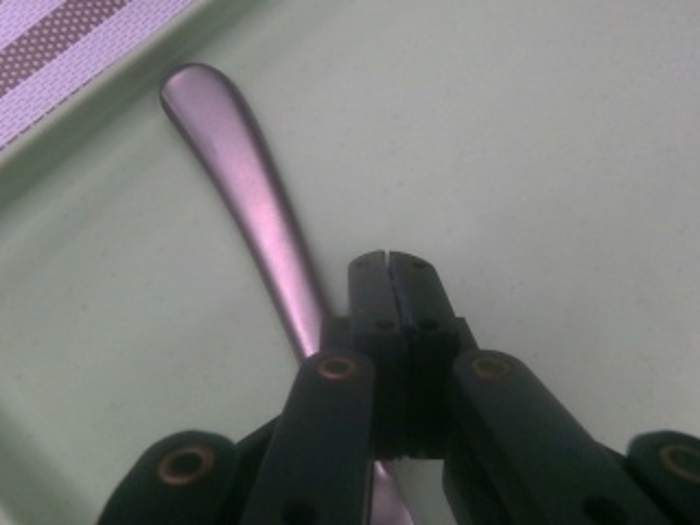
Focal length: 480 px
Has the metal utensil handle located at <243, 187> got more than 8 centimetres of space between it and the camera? yes
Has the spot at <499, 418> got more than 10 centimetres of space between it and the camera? no
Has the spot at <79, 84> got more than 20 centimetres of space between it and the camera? no
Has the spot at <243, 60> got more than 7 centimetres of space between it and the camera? yes
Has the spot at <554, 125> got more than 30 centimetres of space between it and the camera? no
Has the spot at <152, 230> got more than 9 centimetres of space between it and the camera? yes
